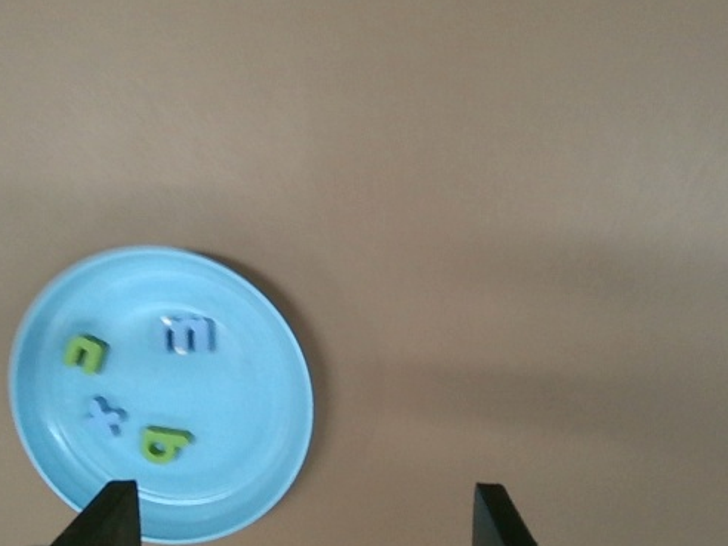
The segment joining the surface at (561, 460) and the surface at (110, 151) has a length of 0.36 m.
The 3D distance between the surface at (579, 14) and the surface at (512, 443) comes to 0.27 m.
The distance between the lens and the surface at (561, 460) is 0.39 m.
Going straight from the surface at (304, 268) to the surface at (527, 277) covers 0.14 m.
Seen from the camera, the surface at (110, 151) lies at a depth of 0.37 m.
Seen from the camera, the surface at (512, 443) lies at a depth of 0.38 m.
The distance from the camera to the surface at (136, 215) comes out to 0.37 m.
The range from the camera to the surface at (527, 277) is 0.37 m.
